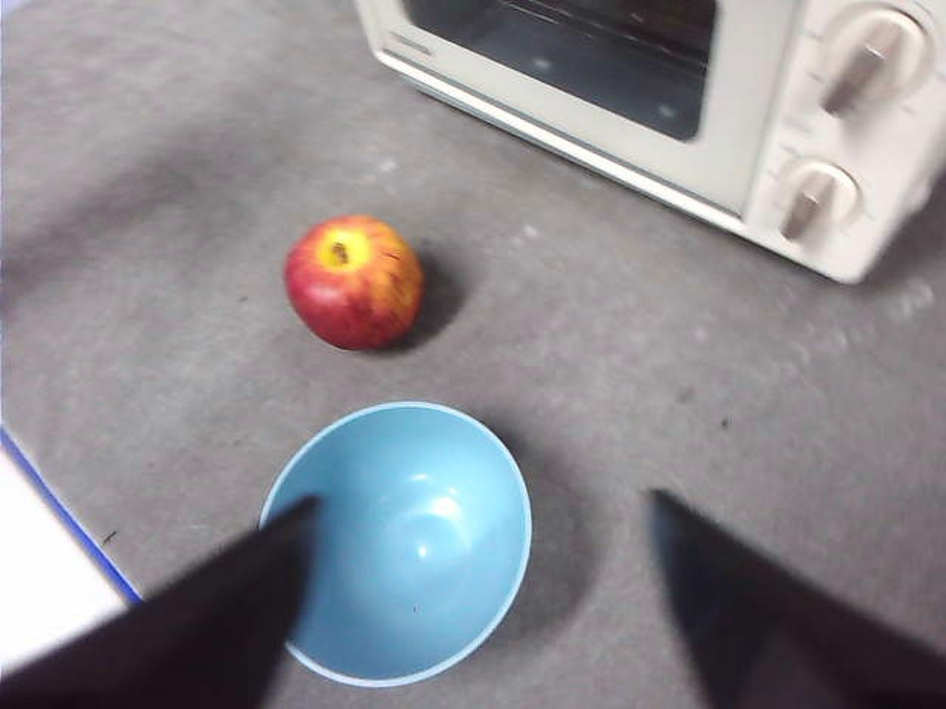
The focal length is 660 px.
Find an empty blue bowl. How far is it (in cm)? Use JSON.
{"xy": [401, 539], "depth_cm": 33.3}
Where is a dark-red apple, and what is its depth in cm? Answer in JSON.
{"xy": [352, 282], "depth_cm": 34.8}
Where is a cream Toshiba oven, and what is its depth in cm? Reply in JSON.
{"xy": [695, 104], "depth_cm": 33.2}
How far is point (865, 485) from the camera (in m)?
0.32
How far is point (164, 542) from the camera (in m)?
0.35
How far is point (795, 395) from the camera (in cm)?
34.3
